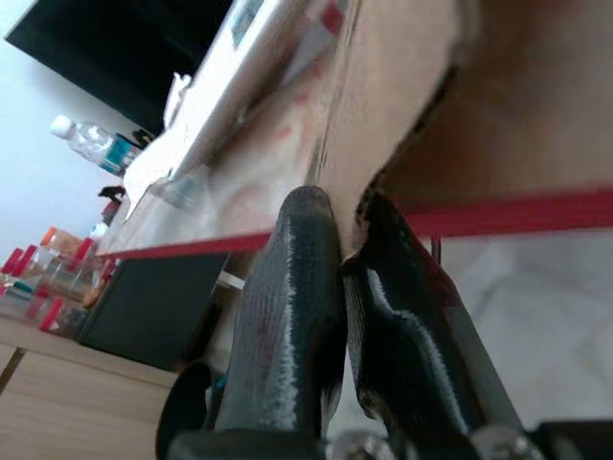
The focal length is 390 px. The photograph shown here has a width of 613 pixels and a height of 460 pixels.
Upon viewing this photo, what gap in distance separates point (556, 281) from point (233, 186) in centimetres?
84.5

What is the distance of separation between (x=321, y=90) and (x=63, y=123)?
502 millimetres

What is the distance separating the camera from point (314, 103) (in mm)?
195

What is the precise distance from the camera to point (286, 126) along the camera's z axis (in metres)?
0.205

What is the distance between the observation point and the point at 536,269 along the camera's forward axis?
85.8 centimetres

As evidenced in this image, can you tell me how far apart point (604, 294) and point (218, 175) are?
86.5cm

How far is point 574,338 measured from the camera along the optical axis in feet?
2.597

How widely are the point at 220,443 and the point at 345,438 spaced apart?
0.055 feet

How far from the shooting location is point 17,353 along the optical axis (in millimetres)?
970

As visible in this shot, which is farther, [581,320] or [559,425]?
[581,320]

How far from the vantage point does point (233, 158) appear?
0.839 ft

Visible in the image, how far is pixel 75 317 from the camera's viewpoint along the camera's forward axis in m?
1.168

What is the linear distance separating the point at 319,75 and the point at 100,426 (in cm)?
108.8

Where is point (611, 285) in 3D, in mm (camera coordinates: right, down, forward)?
(621, 112, 786)

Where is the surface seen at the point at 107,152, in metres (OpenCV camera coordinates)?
(-0.301, -0.117, 0.587)

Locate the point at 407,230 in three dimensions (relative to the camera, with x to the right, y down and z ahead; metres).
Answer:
(0.019, 0.000, 0.072)

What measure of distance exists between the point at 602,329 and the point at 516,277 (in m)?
0.179

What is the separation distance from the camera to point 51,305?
1199 mm

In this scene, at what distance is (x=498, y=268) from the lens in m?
0.906
